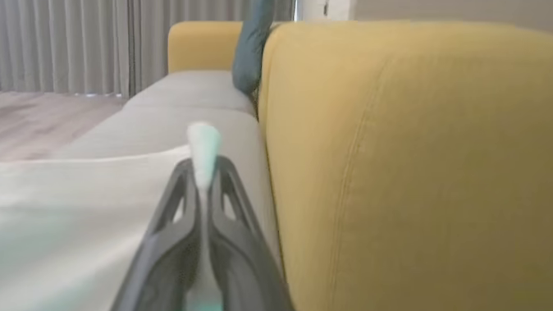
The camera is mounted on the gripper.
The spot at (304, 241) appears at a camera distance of 51.8 cm.
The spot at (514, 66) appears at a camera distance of 40.8 cm.
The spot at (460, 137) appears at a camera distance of 40.4 cm.
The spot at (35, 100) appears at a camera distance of 319.2 cm.
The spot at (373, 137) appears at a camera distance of 41.8 cm.
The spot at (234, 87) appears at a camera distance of 196.9 cm.
